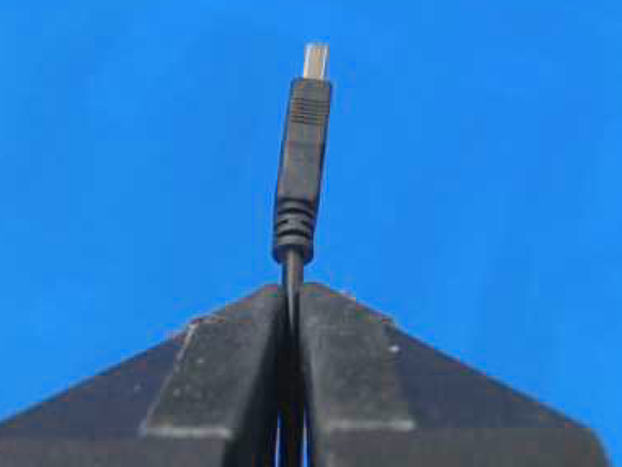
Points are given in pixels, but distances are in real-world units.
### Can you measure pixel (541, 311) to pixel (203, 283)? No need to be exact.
Approximately 9 cm.

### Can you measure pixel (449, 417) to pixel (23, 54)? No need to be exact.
Approximately 24 cm.

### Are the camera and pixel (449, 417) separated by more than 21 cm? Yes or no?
No.

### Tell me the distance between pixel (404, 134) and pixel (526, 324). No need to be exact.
Approximately 7 cm.

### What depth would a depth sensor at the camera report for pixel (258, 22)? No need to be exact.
Approximately 33 cm.

